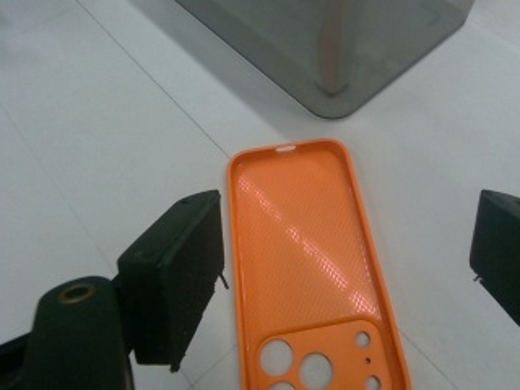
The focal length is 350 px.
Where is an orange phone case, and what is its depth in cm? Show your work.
Location: (311, 303)
Endpoints: (235, 274), (377, 263)
Size in pixels = sqrt((377 - 235)^2 + (274 - 263)^2) = 142 px
Physical size ≈ 7.8 cm
Distance = focal length * physical size / size in pixels = 350 * 7.8 / 142 = 19.2 cm
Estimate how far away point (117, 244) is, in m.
0.204
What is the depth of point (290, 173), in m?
0.222
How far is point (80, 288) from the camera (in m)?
0.065
